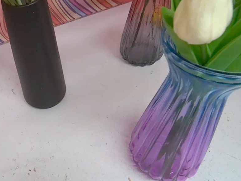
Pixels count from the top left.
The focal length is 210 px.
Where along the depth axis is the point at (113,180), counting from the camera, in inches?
13.7 inches.
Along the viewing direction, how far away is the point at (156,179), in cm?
34.8 centimetres.
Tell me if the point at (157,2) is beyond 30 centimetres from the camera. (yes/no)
Yes.
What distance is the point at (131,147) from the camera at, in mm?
366 millimetres.
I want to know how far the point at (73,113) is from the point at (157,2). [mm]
259 millimetres.
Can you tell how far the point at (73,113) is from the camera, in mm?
429 millimetres.
